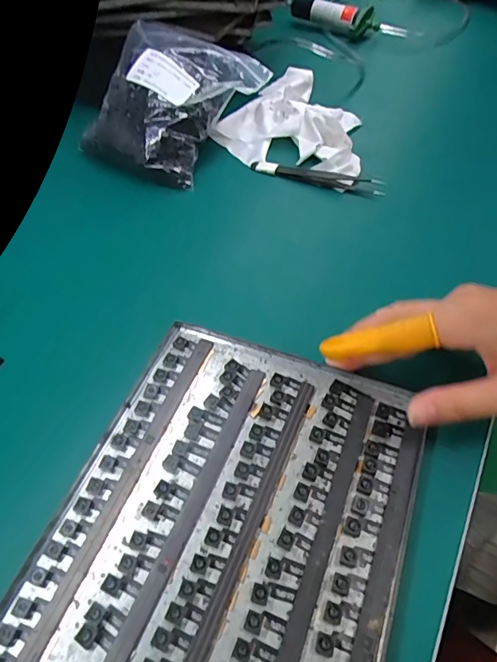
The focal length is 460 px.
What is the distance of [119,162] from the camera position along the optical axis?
433 mm

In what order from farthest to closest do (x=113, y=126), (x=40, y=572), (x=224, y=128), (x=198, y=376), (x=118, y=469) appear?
(x=224, y=128) > (x=113, y=126) > (x=198, y=376) > (x=118, y=469) > (x=40, y=572)

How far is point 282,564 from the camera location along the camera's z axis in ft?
0.772

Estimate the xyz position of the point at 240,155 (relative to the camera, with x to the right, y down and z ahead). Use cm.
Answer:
(-0.8, -17.5, 45.5)

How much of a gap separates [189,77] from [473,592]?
1.539 ft

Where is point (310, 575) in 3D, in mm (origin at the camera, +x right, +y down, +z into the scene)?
(31, 124, 232)

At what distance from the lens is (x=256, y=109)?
0.483 metres

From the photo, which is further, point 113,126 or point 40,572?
point 113,126

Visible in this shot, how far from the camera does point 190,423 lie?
0.284 metres

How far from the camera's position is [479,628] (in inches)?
10.46

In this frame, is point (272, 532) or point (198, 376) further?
point (198, 376)

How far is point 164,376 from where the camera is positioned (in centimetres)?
30.5

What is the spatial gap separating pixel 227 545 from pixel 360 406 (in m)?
0.115

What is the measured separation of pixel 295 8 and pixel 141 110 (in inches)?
13.50

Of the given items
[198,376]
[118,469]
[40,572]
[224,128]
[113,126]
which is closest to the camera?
[40,572]

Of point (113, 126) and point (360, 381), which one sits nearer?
point (360, 381)

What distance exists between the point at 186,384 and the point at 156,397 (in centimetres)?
2.2

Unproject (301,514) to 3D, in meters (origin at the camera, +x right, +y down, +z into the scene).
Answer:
(0.029, 0.099, 0.247)

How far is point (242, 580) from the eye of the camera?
23.3cm

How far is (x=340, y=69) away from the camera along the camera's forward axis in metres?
0.512

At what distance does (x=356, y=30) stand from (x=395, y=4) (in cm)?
16.8

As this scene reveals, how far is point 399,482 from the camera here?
25.7cm

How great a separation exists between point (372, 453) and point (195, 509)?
0.348ft
